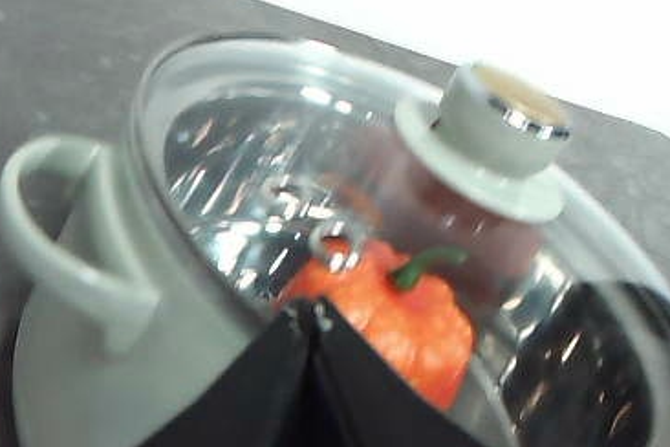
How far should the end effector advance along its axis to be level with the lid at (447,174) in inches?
5.7

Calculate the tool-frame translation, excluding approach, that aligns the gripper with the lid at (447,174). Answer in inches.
right by 1.8 and down by 1.2

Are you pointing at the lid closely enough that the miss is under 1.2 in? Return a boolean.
false

